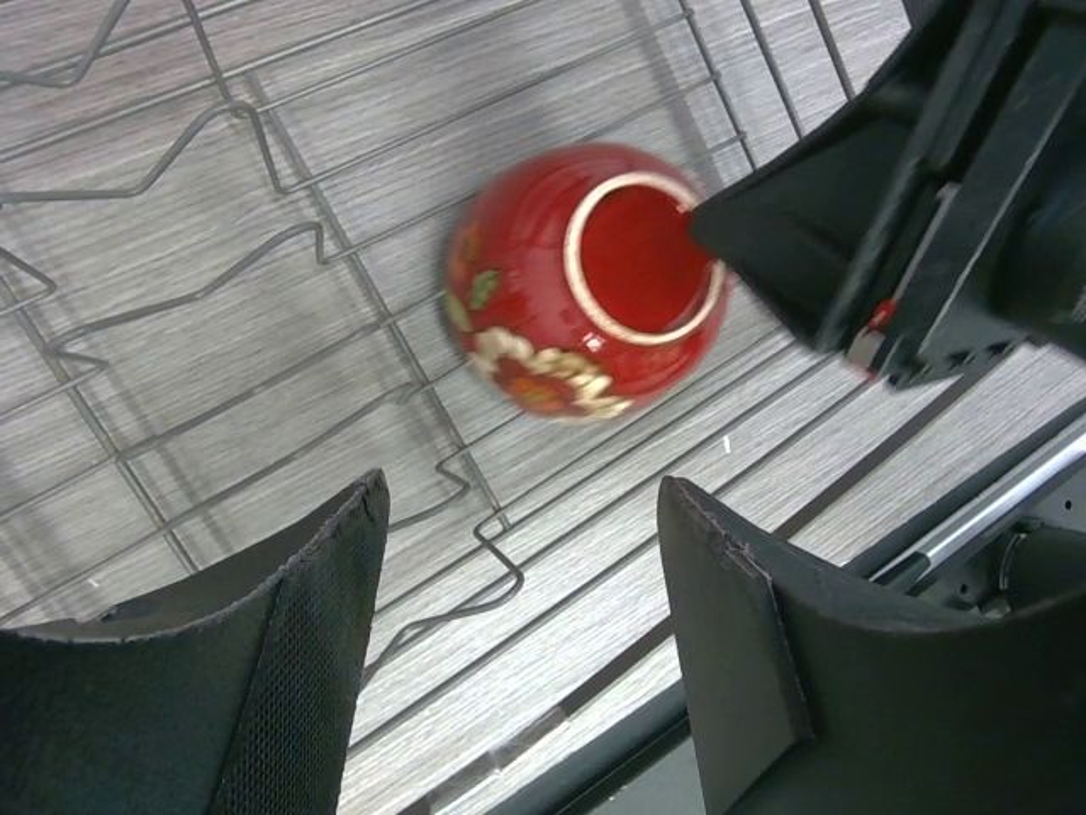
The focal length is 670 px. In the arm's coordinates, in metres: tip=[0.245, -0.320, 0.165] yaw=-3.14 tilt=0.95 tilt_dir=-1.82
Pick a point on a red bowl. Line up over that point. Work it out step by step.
Red bowl: pixel (586, 301)
Where the gripper would land: (419, 463)
Gap right in the image ~ 0.041 m
Gap up in the image ~ 0.057 m
Image right, in the arm's axes = (cos(yaw), sin(yaw)) = (cos(-3.14), sin(-3.14)) = (-1.000, -0.002)
Image up, in the arm's axes = (-sin(yaw), cos(yaw)) = (0.002, -1.000)
Move = gap right * image right + gap up * image up = 0.041 * (-1.000, -0.002) + 0.057 * (0.002, -1.000) = (-0.041, -0.057) m
New position = tip + move = (0.245, -0.320) + (-0.041, -0.057) = (0.204, -0.377) m
Length of the move = sqrt((-0.041)**2 + (-0.057)**2) = 0.070 m
Already lined up (within 0.02 m)? 0.070 >= 0.02, so no
